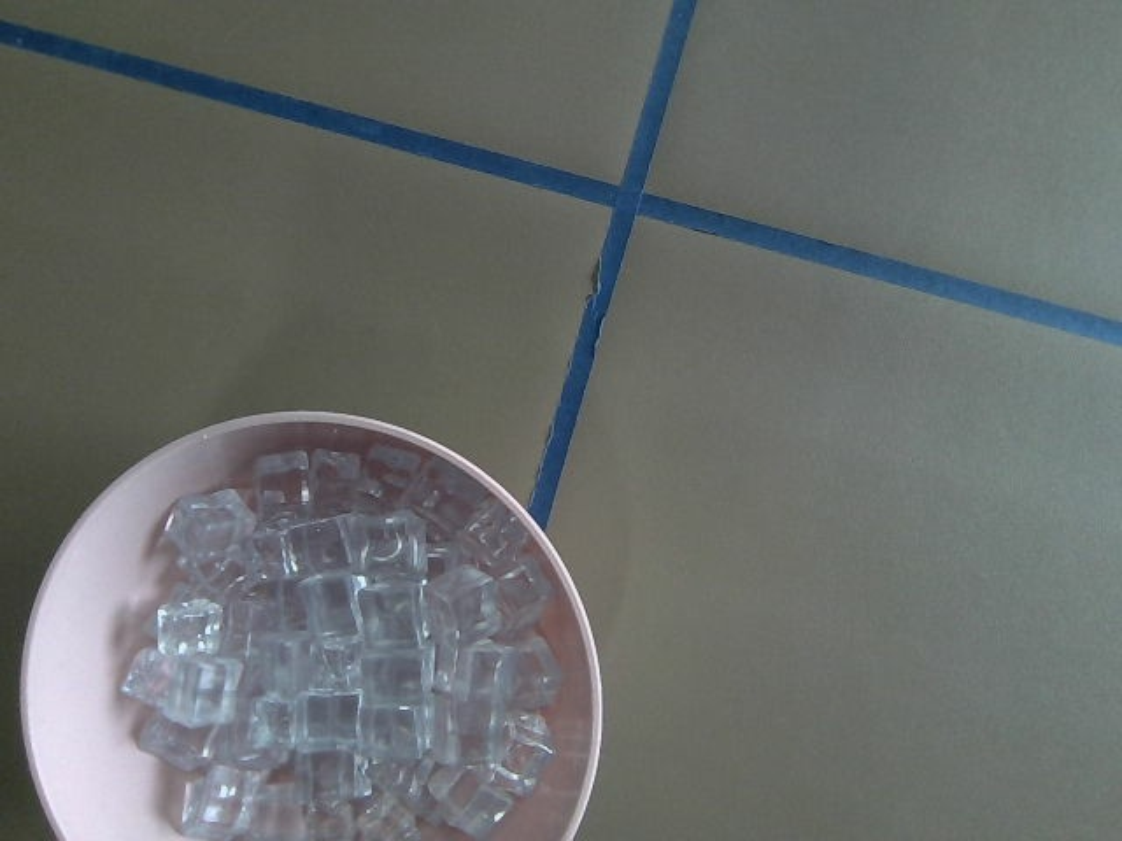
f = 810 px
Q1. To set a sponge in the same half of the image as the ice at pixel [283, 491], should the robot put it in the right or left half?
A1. left

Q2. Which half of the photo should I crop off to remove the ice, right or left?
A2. left

